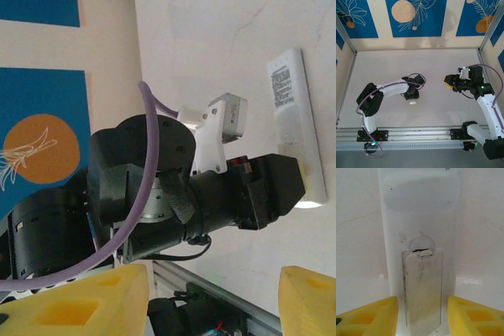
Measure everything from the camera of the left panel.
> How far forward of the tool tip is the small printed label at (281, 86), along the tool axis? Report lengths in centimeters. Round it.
32
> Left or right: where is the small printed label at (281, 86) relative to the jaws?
right
